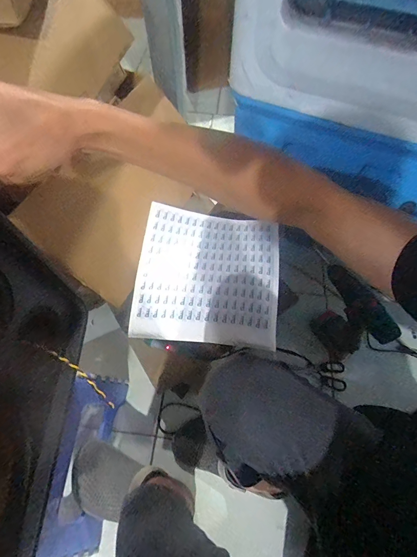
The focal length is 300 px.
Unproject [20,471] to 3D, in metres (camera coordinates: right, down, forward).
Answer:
(-0.222, 0.227, 0.358)

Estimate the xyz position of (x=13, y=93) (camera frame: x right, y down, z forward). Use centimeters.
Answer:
(-13.2, -12.5, 20.5)

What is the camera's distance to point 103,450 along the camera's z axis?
1.894 feet

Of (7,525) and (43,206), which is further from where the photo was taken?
(43,206)

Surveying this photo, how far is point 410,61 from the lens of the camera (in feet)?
1.24

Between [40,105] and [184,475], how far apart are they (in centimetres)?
68.8

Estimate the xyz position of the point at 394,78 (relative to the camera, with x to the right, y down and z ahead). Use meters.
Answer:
(0.264, -0.284, 0.432)

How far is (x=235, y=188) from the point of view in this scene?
0.30m

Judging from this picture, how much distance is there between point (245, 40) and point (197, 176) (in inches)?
11.81

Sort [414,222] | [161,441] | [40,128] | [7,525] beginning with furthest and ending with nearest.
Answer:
1. [161,441]
2. [7,525]
3. [414,222]
4. [40,128]

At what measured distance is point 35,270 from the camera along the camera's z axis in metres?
0.41

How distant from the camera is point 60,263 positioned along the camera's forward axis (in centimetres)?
48.3

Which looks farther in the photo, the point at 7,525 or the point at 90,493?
the point at 90,493

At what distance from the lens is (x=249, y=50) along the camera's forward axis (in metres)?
0.45

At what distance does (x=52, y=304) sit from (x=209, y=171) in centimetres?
29.2

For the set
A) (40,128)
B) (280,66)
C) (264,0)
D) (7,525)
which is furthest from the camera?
(280,66)

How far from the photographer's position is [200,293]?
540mm

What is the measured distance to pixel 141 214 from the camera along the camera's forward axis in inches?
23.14

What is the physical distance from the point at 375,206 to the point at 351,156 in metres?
0.28

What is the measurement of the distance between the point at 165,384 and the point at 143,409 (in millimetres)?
90

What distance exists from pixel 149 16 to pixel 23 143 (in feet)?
1.79

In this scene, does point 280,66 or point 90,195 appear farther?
point 90,195

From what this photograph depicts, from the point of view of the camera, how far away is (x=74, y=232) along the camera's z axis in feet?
1.68
